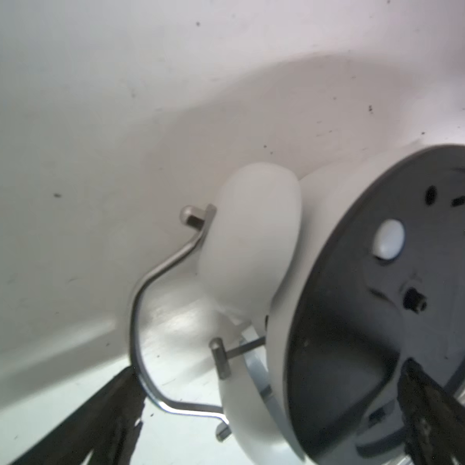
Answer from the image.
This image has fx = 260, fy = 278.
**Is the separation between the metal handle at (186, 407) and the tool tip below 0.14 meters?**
yes

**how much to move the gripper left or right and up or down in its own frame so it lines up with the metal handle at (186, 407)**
left by 0.041 meters and down by 0.040 meters

